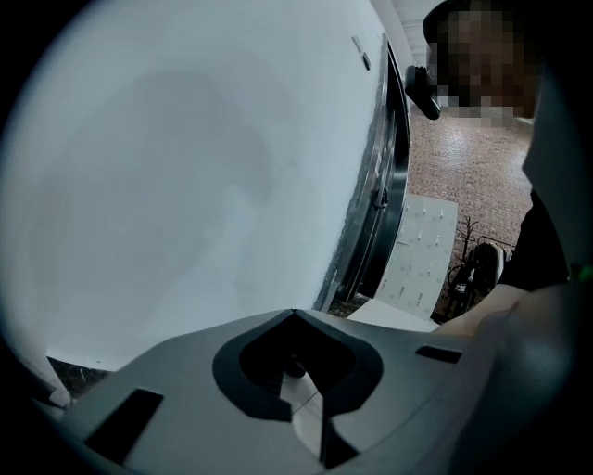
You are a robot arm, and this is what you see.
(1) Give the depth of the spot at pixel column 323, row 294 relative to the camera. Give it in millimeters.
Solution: 412 mm.
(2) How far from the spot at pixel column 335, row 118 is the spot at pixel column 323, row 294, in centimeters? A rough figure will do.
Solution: 50 cm.
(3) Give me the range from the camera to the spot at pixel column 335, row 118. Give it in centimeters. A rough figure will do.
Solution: 29 cm.
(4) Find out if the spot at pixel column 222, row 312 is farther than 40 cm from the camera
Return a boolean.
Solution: False
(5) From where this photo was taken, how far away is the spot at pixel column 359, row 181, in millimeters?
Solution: 428 mm.
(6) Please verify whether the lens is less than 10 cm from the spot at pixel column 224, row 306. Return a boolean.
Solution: False
